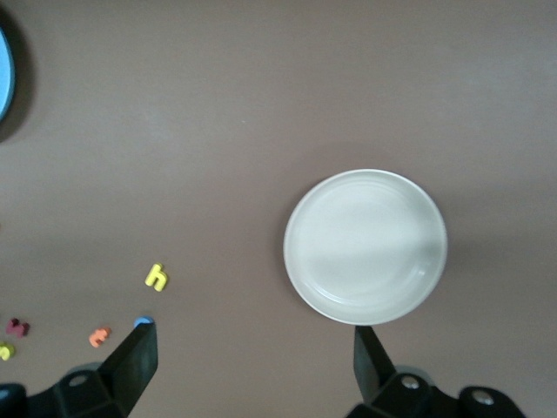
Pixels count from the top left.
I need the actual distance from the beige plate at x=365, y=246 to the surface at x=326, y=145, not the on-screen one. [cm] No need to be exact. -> Approximately 14 centimetres.
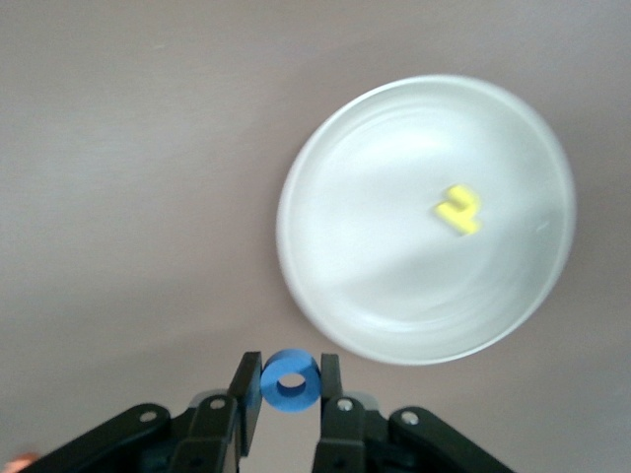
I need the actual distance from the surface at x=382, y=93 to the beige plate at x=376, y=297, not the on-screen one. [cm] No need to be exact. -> Approximately 14 centimetres.
